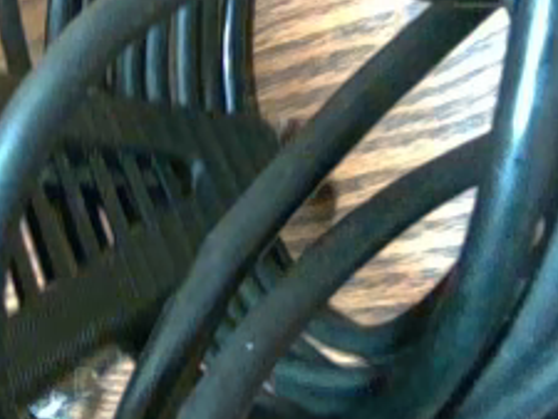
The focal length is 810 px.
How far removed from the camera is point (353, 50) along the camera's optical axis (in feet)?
0.411

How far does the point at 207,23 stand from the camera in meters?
0.129

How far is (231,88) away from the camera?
0.132 meters

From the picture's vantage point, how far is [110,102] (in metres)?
0.110

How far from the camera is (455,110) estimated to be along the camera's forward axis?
0.117 m

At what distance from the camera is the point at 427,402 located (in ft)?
0.333

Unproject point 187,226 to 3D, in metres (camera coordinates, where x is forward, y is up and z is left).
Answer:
(0.111, -0.002, 0.013)

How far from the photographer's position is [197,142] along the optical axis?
11.7cm

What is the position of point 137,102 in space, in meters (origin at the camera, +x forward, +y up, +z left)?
(0.113, 0.015, 0.020)

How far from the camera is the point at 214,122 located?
121 mm

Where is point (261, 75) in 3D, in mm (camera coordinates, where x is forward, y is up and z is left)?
(136, 22, 3)

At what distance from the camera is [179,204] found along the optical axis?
11.2 centimetres
